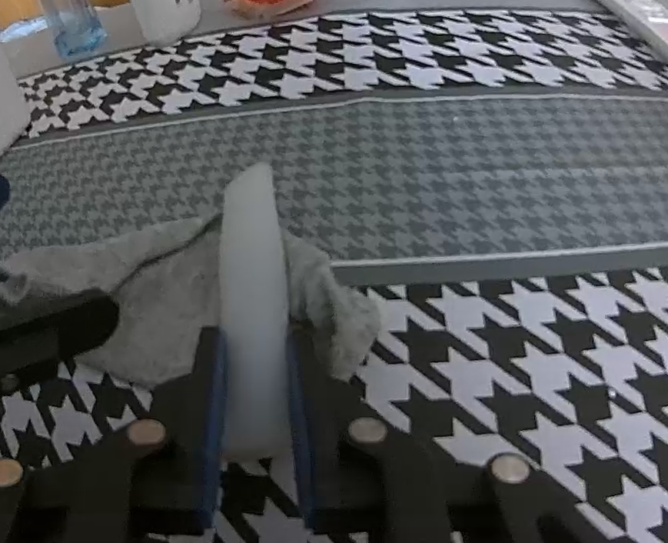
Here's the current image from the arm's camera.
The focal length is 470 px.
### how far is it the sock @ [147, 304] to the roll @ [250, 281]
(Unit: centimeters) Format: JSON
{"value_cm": 4.8}

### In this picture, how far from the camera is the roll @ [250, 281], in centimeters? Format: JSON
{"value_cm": 13.0}

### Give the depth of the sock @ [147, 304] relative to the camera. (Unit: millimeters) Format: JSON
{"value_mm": 154}

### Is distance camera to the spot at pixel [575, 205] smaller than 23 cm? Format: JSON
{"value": true}

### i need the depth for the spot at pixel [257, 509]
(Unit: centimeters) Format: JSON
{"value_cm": 11.2}

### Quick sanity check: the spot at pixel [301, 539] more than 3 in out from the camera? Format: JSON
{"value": true}

